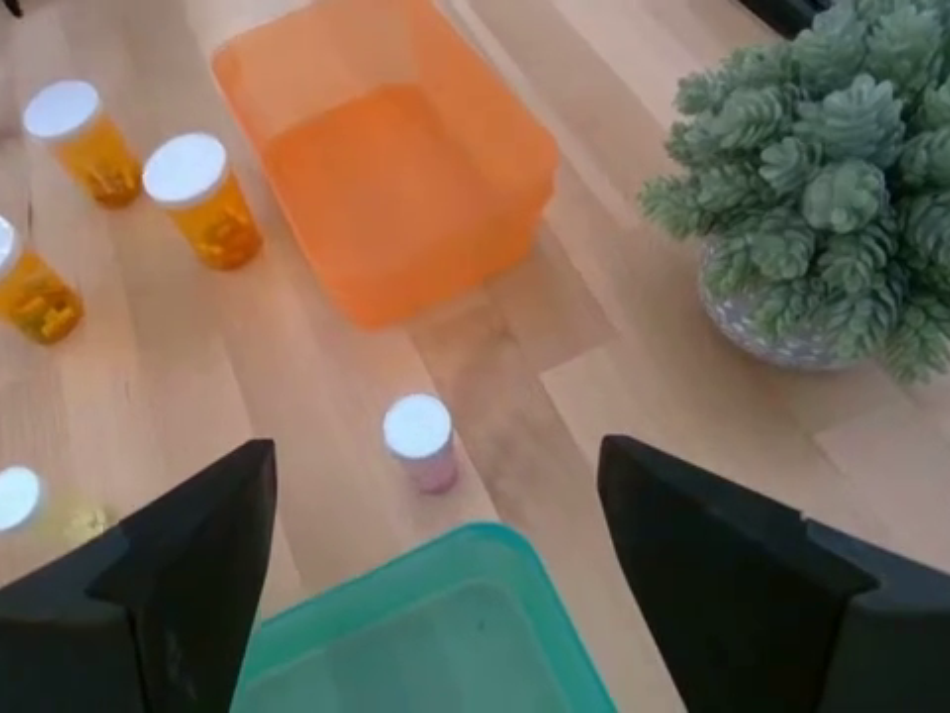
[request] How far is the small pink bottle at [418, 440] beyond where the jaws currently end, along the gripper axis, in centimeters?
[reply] 12.4
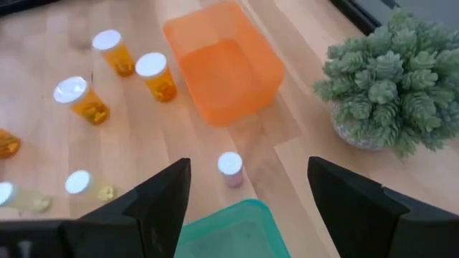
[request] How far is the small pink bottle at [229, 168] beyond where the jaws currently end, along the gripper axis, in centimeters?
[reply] 12.1
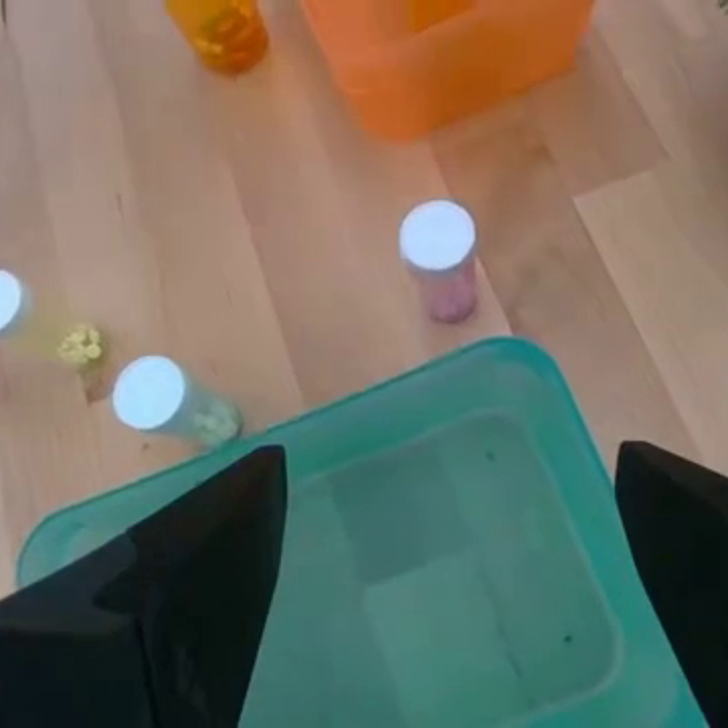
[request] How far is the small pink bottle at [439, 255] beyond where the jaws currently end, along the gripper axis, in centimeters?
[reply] 12.8
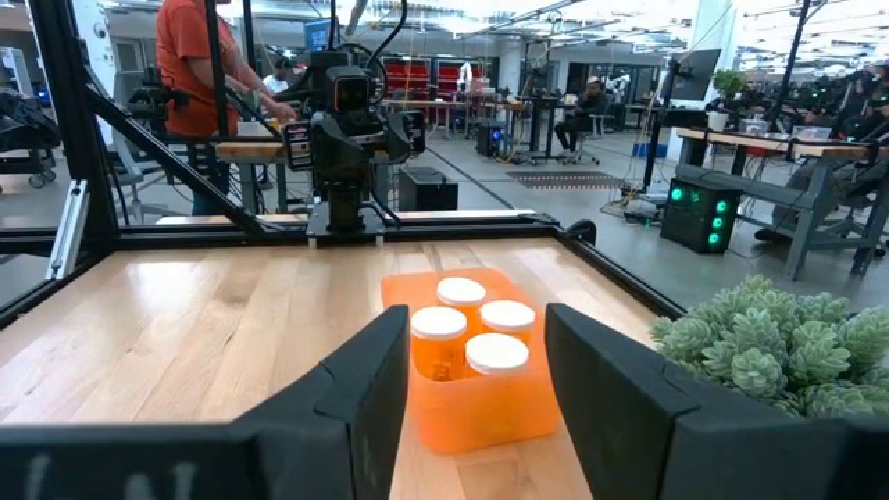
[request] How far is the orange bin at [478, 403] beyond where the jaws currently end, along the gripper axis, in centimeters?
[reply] 15.6
